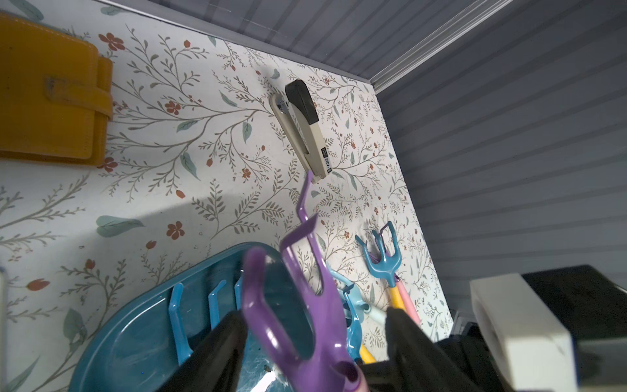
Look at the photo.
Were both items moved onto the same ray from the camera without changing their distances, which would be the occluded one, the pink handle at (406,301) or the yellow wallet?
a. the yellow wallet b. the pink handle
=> b. the pink handle
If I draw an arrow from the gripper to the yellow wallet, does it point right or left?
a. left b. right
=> a. left
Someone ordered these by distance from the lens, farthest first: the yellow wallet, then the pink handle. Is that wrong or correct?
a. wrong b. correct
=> a. wrong
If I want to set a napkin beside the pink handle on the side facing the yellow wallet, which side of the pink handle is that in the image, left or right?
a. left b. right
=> a. left
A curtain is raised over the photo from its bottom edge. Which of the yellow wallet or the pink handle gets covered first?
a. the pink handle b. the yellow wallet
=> a. the pink handle
